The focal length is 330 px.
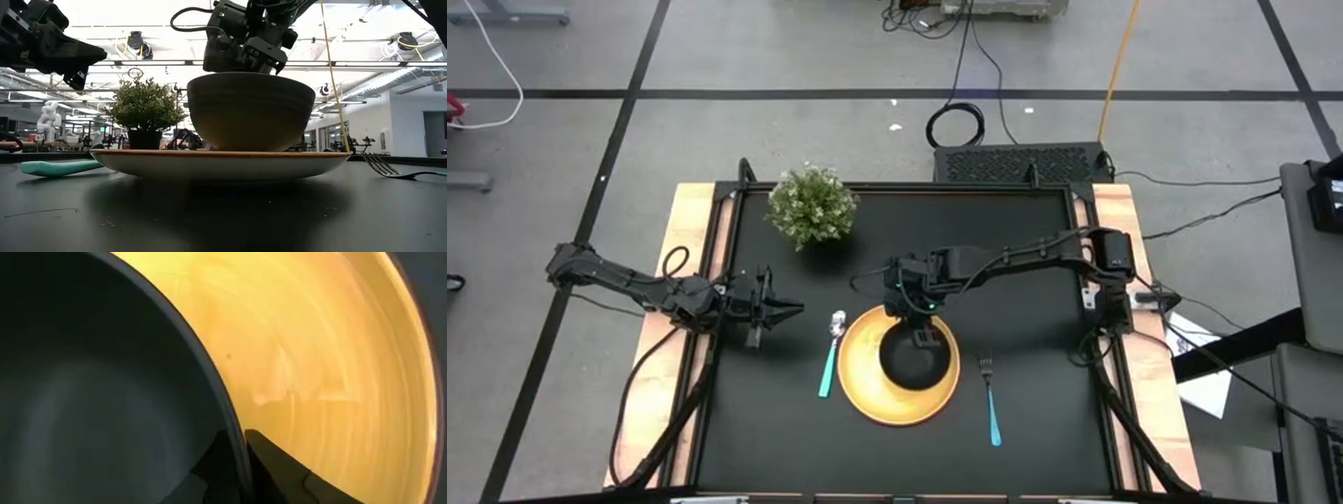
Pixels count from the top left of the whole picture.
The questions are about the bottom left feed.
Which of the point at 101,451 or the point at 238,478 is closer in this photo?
the point at 238,478

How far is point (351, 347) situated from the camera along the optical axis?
0.142 metres

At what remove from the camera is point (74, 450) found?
138mm

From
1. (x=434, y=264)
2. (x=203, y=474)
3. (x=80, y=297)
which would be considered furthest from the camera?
(x=434, y=264)

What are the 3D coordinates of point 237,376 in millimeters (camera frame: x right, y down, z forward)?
(6, -1, 152)

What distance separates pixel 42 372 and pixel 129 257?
73 millimetres

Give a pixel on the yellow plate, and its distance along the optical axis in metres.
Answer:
(318,356), 0.146 metres

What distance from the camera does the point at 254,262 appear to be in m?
0.156

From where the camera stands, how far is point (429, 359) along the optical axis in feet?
0.431

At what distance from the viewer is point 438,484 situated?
0.474ft

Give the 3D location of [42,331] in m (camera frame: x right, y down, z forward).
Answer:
(-0.072, -0.018, 0.128)

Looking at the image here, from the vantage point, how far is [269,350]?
0.151 m

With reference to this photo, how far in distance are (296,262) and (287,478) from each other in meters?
0.111

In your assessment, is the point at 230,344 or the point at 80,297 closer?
the point at 80,297

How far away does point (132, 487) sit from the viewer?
133 millimetres

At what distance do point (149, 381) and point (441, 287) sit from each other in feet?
0.450

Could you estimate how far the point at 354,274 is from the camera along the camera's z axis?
5.69 inches

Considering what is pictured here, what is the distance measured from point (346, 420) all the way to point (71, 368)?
0.389 ft
